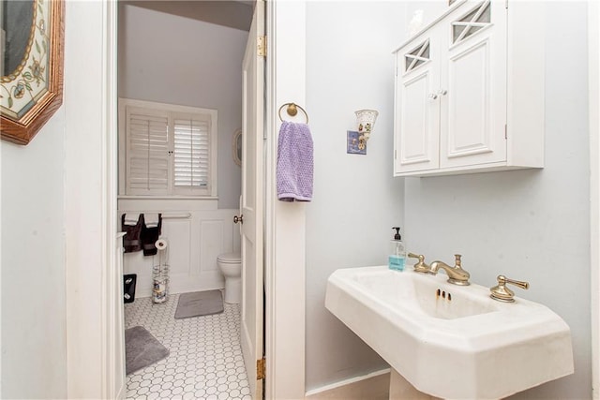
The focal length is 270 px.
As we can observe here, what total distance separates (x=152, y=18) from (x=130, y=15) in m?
0.19

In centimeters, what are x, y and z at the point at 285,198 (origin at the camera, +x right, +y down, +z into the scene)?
(-6, -1, 113)

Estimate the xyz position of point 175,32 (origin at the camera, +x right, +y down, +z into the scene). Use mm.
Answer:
(-1294, -1749, 2803)

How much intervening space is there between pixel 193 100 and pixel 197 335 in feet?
7.53

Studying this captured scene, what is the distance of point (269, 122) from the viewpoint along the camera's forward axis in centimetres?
126

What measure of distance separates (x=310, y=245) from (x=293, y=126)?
0.55 m

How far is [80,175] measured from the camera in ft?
3.24

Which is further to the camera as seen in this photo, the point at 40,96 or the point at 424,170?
the point at 424,170

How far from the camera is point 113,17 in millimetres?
1071

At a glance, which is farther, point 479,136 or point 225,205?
point 225,205

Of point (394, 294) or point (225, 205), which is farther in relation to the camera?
point (225, 205)

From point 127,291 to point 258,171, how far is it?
2.00m

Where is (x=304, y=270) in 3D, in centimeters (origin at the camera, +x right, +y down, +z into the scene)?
(2, 33, 125)

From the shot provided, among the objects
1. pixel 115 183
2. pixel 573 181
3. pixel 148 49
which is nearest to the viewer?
pixel 573 181

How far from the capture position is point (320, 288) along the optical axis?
131cm

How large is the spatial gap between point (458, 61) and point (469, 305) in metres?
0.89

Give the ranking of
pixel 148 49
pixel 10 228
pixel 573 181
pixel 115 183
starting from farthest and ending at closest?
pixel 148 49 > pixel 115 183 > pixel 573 181 > pixel 10 228

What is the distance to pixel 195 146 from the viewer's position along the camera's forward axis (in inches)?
115

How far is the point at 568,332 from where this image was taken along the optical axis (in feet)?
2.41

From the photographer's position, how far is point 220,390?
4.79ft

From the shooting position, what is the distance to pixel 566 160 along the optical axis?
85cm

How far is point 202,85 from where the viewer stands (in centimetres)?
292

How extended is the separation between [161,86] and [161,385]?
2632 mm
